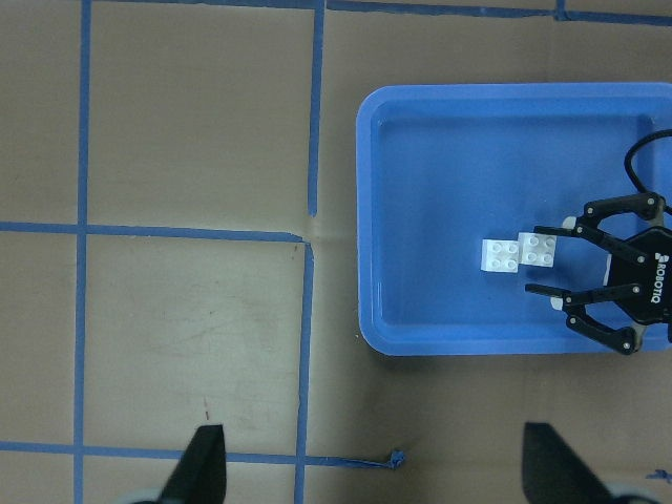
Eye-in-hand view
which nearer the spot at pixel <625, 230> vs the spot at pixel <548, 486>: the spot at pixel <548, 486>
range the spot at pixel <170, 125> to the spot at pixel <548, 486>: 0.485 meters
the spot at pixel <170, 125> camera range: 0.507 meters
range to the spot at pixel <280, 99>: 0.504 meters
the spot at pixel <527, 138> camera distance: 0.502 meters
lens-to-spot at pixel <532, 237> distance: 0.487 meters
distance camera to the spot at pixel <182, 442>: 0.525 meters
